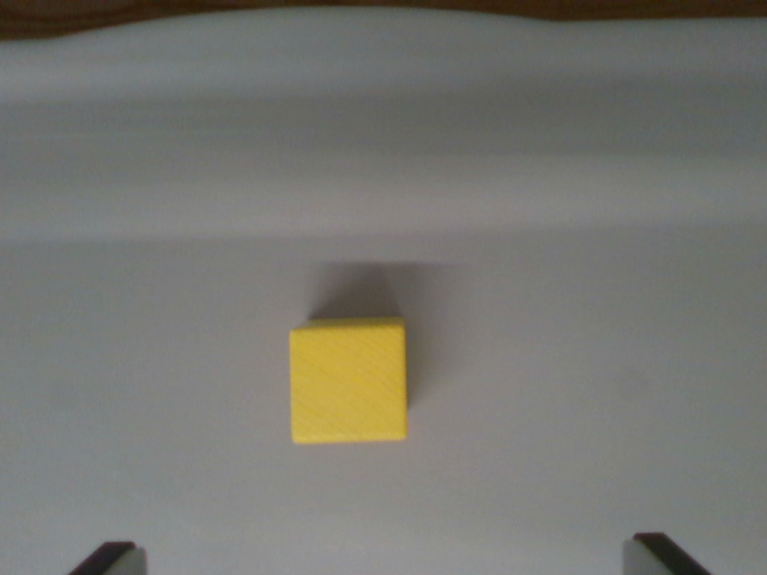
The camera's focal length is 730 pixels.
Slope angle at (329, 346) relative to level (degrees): 5 degrees
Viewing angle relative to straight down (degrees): 3 degrees
